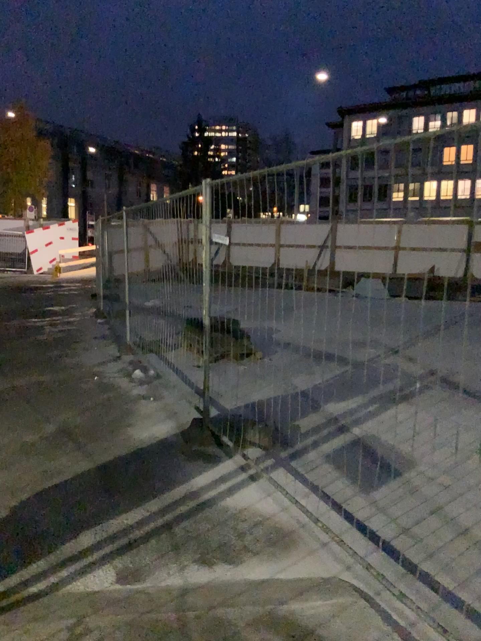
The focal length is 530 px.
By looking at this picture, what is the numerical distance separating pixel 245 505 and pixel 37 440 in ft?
5.95

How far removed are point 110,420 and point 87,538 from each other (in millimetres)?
1705

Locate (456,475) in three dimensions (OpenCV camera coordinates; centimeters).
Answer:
(141, 106, 347)

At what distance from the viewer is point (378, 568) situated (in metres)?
2.47

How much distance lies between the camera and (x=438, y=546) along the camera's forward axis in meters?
2.71

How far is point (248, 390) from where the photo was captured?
3.40m

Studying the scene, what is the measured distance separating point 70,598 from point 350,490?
1.77 meters

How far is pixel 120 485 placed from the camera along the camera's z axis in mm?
3312

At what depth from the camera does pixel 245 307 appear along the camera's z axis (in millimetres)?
3412

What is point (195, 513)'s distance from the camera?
3.00m

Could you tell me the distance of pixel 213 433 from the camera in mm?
4004

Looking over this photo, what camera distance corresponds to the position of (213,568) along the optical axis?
2494mm

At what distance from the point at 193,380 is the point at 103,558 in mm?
1987

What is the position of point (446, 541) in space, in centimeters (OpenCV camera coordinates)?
(107, 118, 276)

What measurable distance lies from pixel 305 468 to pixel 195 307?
1.69 metres

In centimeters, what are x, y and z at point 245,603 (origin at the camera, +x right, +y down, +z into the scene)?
(3, 121, 223)

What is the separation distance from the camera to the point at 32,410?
4648 mm
